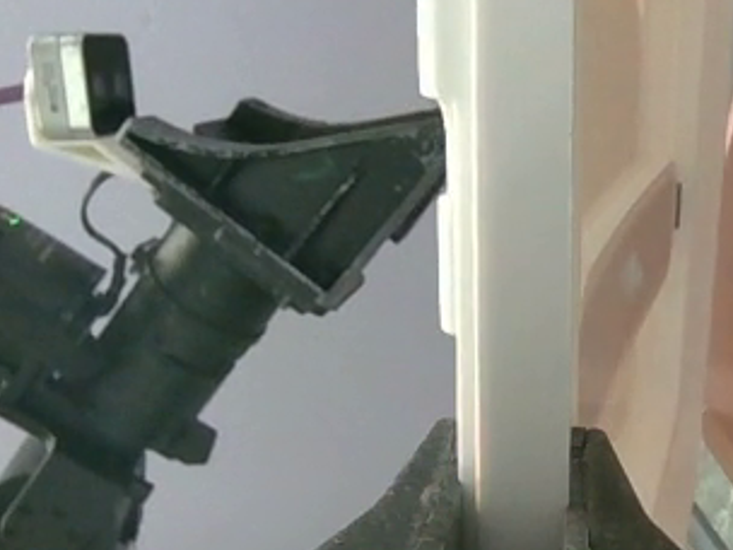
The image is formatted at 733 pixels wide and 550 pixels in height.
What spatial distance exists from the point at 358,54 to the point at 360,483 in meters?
0.337

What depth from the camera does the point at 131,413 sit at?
18.98 inches

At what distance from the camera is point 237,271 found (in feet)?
1.475

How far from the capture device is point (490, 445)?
10.3cm

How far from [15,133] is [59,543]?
0.374 meters

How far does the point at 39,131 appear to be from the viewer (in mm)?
453

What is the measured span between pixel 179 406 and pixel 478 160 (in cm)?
40.4

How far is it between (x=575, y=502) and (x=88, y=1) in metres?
0.735

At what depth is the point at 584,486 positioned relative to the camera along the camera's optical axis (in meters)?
0.108

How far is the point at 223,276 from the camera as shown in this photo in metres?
0.453

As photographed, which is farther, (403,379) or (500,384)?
(403,379)

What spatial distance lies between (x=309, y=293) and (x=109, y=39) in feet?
0.485

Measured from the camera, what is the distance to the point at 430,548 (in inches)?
3.71

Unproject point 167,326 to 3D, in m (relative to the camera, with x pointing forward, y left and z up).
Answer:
(0.468, 0.082, -0.022)

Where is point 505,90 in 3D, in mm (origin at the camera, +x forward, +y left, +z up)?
(97, -13, 17)

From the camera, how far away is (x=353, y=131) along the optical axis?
40.9cm

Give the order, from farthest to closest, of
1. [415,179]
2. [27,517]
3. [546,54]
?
[27,517] → [415,179] → [546,54]

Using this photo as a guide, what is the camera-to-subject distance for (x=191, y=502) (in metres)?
0.864

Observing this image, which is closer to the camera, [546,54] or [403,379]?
[546,54]

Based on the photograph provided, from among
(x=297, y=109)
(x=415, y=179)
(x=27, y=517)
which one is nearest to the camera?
(x=415, y=179)

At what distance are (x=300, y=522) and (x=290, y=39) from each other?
37.8 cm

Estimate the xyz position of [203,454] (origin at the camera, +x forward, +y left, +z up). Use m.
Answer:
(0.514, 0.074, -0.085)

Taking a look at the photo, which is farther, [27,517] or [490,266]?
[27,517]
